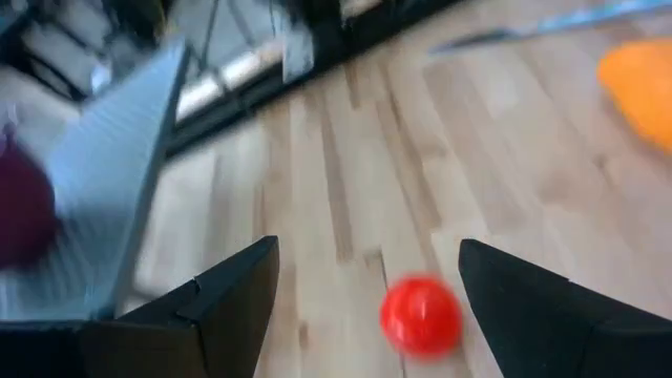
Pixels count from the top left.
the red ball forward distance from tips along the gripper's axis (cm) = 7.7
side shift to align with the red ball (cm; positive means right) = +4.1
